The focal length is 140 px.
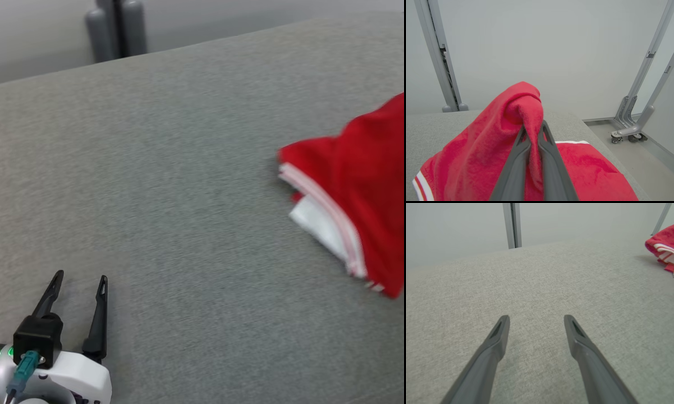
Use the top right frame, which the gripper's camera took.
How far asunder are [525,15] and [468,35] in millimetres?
202

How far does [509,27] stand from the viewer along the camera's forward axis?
0.453 metres

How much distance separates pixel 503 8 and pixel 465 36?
0.508 ft

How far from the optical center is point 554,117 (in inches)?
14.11

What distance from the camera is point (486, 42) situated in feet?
1.524

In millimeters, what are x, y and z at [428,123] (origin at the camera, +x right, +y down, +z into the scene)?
(-266, 54, 304)

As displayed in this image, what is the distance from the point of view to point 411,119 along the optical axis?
0.313 m

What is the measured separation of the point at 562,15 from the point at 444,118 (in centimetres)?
48.3

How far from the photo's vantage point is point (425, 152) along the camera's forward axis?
228mm

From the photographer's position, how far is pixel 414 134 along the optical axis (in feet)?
0.868

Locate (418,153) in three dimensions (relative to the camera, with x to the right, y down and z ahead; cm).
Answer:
(-21.6, 9.4, 22.4)

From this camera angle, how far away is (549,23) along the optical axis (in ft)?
1.554

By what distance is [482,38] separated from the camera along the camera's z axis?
454 mm

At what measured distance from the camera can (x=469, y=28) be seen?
16.72 inches

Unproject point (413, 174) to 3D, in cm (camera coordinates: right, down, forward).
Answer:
(-19.5, 11.5, 19.1)
